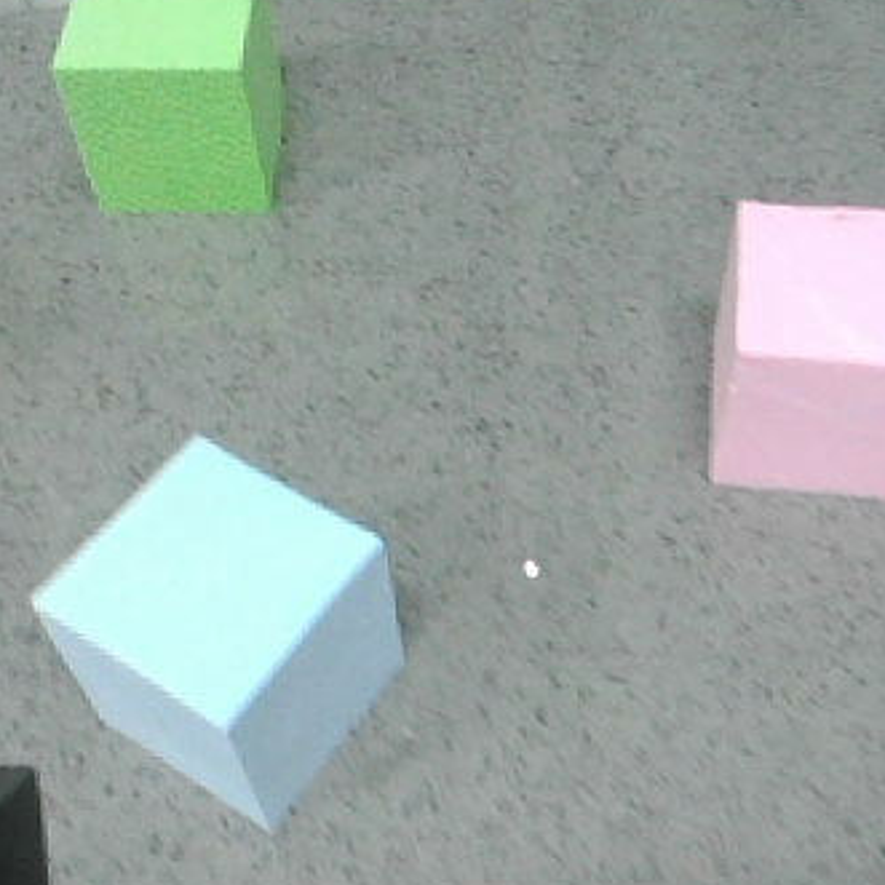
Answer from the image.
Question: If this photo were mirrored left-to-right, would the pink cube at pixel 840,346 then appear to the left of the blue block at pixel 223,621? Return JSON.
Answer: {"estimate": "yes"}

Question: Treating the picture as a map oriented with south at the top, which is further south: the blue block at pixel 223,621 or the pink cube at pixel 840,346? Return JSON.
Answer: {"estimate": "the pink cube"}

Question: Reading across the image the way English is read, which one comes earlier, the pink cube at pixel 840,346 or the blue block at pixel 223,621? Return JSON.
Answer: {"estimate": "the blue block"}

